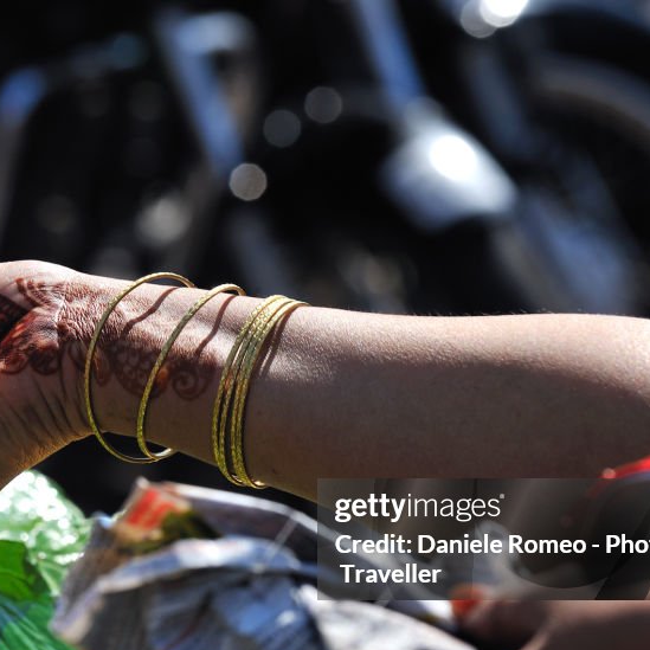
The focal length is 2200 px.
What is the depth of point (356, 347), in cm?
78.8
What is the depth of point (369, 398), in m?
0.78
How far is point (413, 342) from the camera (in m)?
0.78
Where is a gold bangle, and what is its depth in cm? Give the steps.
Position in the image: (94, 351)
Opposite edges: (98, 443), (137, 278)
Apparent size = sqrt((137 - 98)^2 + (443 - 278)^2) = 170 px
Real size: about 6.2 cm
Depth = focal length * real size / apparent size = 2200 * 6.2 / 170 = 80.2 cm
